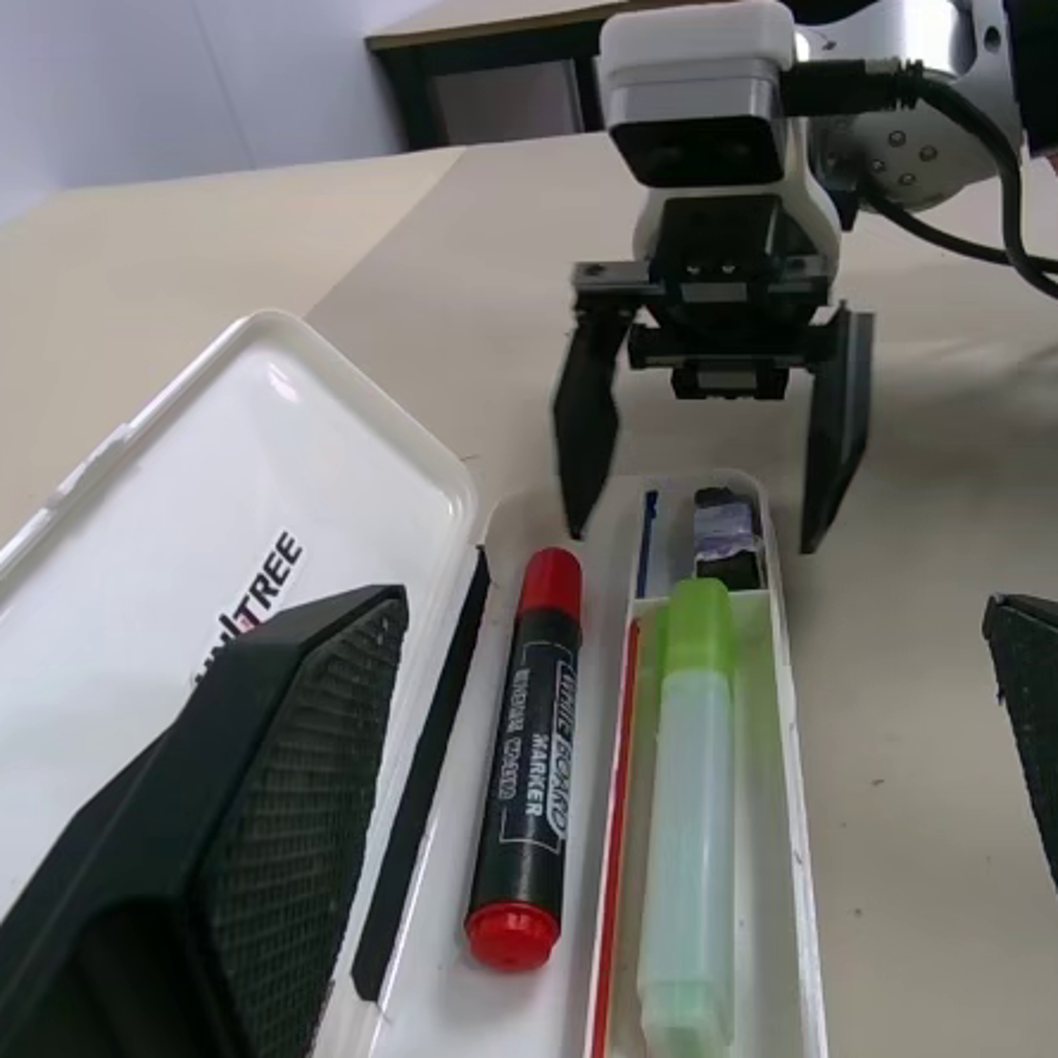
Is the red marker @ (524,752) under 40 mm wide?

yes

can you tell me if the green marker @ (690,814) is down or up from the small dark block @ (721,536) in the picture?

down

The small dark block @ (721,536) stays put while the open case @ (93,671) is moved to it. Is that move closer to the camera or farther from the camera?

farther

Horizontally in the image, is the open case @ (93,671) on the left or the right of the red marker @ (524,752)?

left

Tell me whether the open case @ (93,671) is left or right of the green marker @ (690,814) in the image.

left

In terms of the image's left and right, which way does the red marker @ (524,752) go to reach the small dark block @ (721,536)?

right

